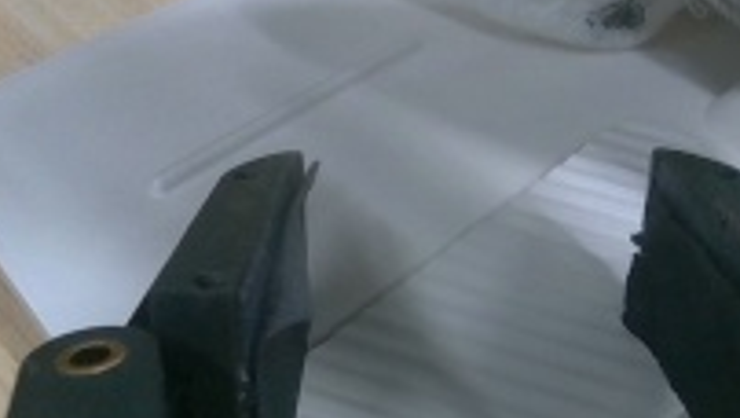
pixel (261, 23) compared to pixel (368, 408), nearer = pixel (368, 408)
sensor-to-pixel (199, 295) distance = 68mm
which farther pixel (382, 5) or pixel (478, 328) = pixel (382, 5)
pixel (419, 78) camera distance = 142mm
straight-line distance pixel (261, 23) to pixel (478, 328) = 76mm
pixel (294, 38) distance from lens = 148mm
